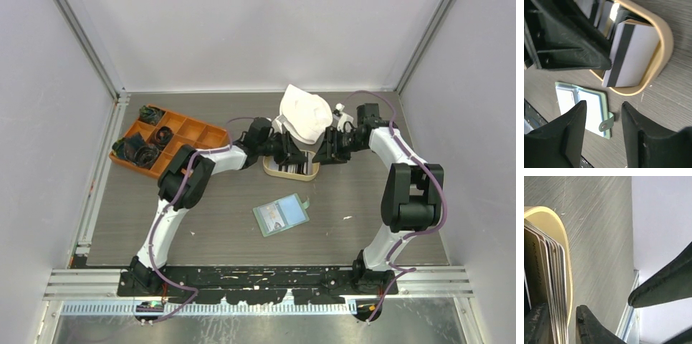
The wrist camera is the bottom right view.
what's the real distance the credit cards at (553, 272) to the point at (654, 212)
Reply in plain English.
Measured in 3D, the distance from the credit cards at (553, 272) to the point at (654, 212) is 45.4 cm.
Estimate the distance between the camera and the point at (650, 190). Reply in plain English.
The distance from the camera to the point at (650, 190) comes out to 54.6 cm.
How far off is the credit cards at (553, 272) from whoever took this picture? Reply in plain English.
Seen from the camera, the credit cards at (553, 272) lie at a depth of 14.7 cm.
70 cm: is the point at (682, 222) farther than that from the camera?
No
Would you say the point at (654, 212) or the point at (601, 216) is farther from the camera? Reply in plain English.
Of the pair the point at (654, 212) and the point at (601, 216), the one farther out is the point at (654, 212).
